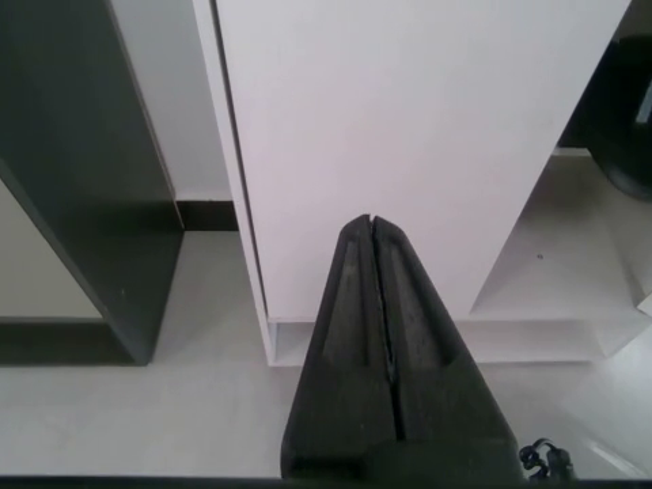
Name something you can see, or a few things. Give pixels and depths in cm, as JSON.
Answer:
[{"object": "pale floor", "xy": [105, 408], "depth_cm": 64.1}]

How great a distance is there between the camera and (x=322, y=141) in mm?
361

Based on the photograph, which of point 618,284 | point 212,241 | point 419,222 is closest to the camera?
point 419,222

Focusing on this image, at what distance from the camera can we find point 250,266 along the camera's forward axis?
48.6 centimetres

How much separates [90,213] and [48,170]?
8.5cm

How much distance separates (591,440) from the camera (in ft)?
2.068

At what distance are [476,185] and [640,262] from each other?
348 mm

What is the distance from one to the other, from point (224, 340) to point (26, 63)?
457mm

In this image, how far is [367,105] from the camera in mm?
337

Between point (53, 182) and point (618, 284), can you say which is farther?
point (618, 284)

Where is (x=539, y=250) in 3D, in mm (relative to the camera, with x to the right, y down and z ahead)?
(306, 9, 632)

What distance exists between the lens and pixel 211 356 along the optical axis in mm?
697

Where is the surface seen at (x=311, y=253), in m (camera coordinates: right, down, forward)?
(-0.016, 0.009, 0.472)

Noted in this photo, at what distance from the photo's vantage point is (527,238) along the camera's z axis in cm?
64.4

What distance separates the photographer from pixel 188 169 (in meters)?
0.752

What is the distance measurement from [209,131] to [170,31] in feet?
0.499

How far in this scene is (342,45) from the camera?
301mm

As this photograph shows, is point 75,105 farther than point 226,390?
No
